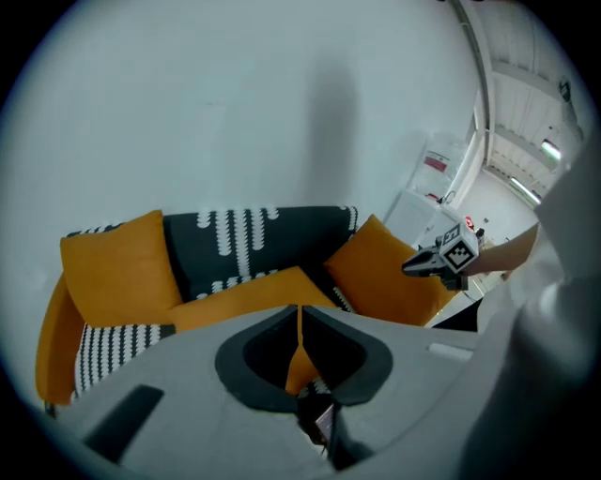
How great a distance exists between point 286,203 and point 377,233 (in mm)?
431

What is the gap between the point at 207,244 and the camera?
0.477 metres

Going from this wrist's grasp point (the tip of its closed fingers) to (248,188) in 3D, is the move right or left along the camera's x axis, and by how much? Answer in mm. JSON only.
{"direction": "left", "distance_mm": 207}

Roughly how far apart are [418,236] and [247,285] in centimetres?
113.4

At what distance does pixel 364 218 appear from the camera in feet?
3.145

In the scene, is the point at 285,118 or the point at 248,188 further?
the point at 248,188

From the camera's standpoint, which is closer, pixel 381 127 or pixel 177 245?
pixel 177 245

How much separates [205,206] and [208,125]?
282mm

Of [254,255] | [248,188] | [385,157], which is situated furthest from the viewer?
[385,157]

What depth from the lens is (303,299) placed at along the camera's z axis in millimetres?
440

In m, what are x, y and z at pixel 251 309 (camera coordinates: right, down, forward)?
(-0.139, 0.204, 0.361)

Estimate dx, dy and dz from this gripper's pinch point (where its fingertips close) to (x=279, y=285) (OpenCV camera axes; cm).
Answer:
(-8.1, 11.0, 35.4)

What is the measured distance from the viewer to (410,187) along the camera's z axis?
2.997ft

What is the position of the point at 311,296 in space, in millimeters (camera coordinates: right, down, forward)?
(35, 201, 458)

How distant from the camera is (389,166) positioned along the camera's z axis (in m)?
0.734

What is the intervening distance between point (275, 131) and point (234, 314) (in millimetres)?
581

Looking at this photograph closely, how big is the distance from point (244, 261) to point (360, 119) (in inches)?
31.49

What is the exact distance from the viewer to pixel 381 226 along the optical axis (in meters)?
0.620

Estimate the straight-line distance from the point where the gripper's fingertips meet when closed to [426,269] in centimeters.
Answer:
33.6

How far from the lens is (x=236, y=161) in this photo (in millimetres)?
424

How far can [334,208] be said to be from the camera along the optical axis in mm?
733

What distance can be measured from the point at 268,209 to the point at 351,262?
434mm

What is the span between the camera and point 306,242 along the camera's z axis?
686 mm

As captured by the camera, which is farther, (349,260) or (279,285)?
(349,260)

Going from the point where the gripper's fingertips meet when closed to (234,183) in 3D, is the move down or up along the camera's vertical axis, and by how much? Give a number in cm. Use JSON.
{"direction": "up", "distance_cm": 25.0}

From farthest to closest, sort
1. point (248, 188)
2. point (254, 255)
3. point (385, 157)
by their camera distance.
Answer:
point (385, 157), point (254, 255), point (248, 188)

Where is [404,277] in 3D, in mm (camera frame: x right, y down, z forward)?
(389, 153, 455)
